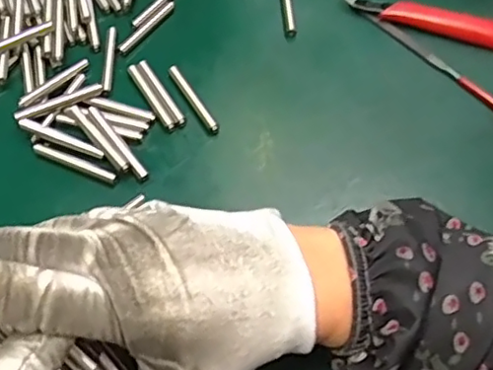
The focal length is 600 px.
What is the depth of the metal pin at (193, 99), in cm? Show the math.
Edges: (170, 67), (216, 133)
Real span ≈ 5.4 cm
Apparent span = sqrt((216 - 170)^2 + (133 - 67)^2) = 80 px
Distance from the camera = focal length * real span / apparent span = 600 * 5.4 / 80 = 40.5 cm
